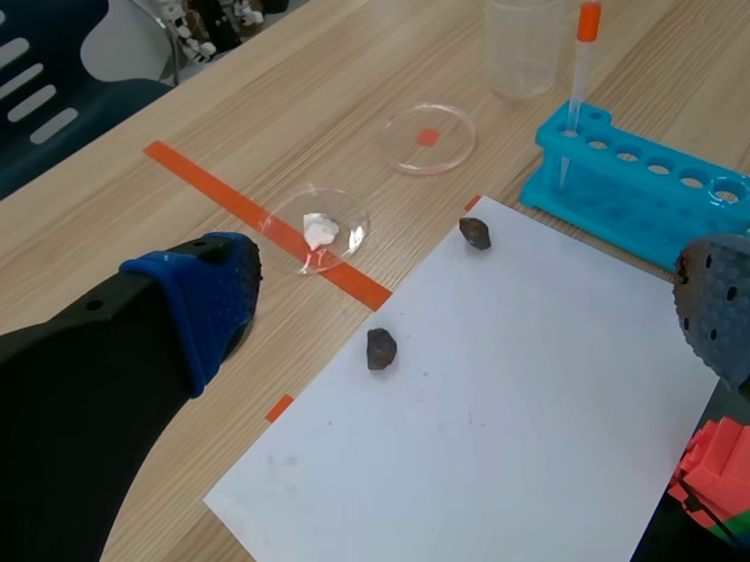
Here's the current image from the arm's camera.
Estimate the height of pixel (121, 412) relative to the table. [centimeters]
24.8
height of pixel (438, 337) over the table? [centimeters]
0.0
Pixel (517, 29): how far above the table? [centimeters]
7.3
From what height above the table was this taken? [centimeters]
31.7
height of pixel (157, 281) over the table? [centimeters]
25.2
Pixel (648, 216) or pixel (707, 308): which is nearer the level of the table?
pixel (648, 216)
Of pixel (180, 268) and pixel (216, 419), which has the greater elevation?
pixel (180, 268)
